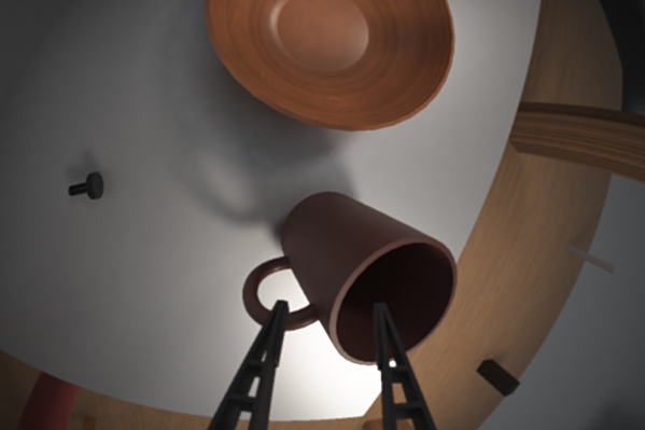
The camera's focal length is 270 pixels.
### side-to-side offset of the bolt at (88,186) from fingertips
17 cm to the left

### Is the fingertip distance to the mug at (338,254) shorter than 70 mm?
yes

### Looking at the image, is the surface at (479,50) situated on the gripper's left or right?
right

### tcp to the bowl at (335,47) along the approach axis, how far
16 cm

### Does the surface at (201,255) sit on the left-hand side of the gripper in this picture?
yes

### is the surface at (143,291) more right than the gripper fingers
no

